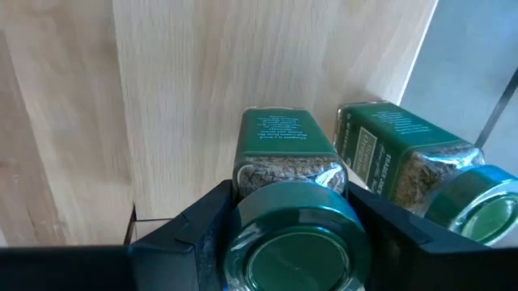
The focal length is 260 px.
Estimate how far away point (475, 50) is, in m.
0.978
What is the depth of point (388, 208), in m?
0.078
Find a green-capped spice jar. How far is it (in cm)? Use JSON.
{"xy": [285, 152], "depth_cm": 9.6}
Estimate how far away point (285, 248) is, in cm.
7.1
